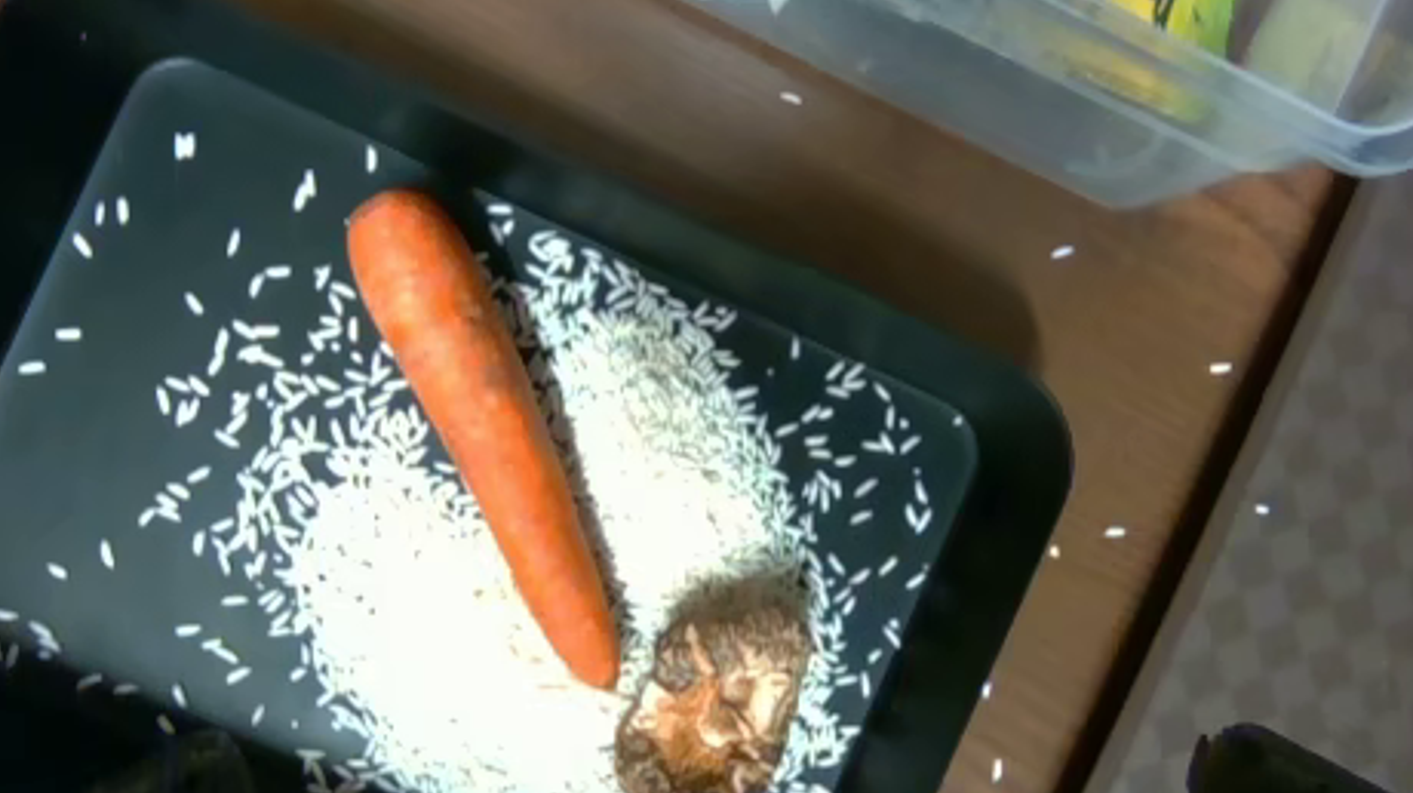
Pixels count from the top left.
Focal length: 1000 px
If the goal is to get the carrot farther from the photo's vertical midline, should I tap its left or right side? Format: JSON
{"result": "right"}

Suppose the carrot gets bumped leftward in the photo. Does that move it toward the centre? Format: JSON
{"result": "no"}

